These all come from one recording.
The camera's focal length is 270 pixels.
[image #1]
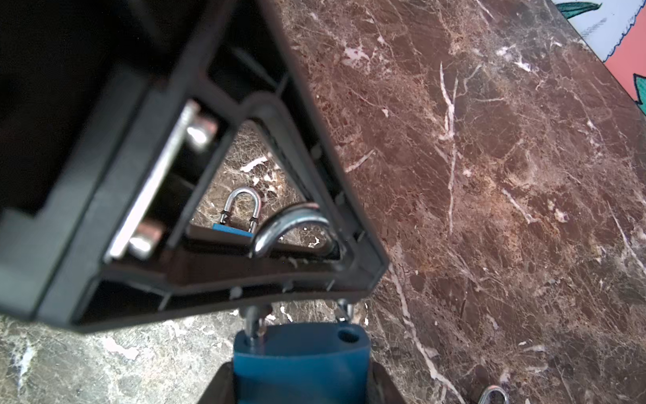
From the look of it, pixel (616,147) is 0.336 m from the camera.
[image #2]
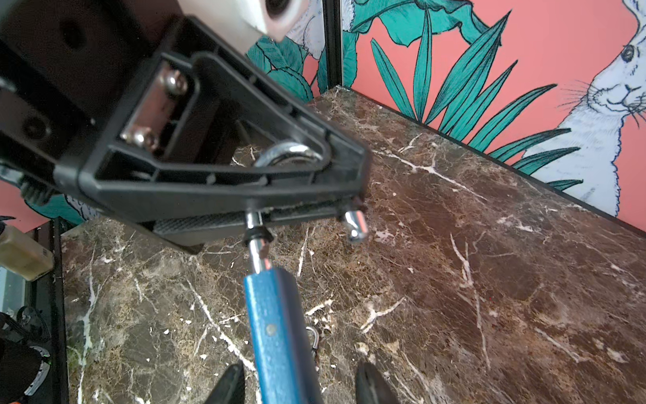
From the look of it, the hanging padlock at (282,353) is 0.067 m from the camera.
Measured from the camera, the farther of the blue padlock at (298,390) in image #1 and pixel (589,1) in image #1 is pixel (589,1) in image #1.
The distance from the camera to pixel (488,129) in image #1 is 0.307 m.
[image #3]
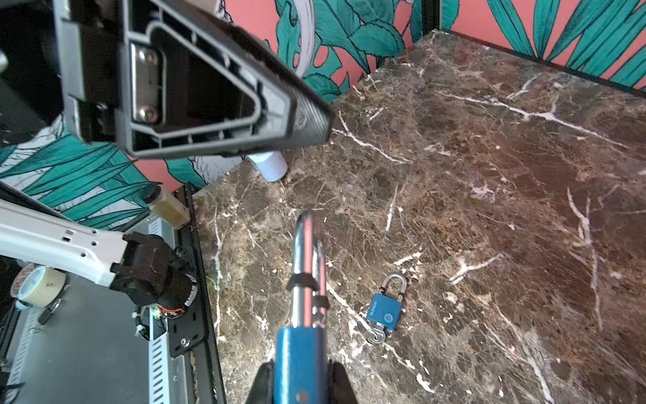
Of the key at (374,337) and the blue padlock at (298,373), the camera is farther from the key.
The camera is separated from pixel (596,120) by 0.432 m.
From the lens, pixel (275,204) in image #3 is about 0.537 m away.
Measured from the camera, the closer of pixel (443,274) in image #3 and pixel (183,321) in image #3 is pixel (443,274) in image #3.
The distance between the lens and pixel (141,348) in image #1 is 0.194 m.
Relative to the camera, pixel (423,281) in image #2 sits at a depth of 0.365 m.
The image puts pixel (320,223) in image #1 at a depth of 0.080 m.
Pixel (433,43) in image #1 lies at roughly 0.314 m from the camera.
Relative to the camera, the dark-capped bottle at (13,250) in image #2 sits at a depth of 0.372 m.
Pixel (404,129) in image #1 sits 0.286 m from the camera.
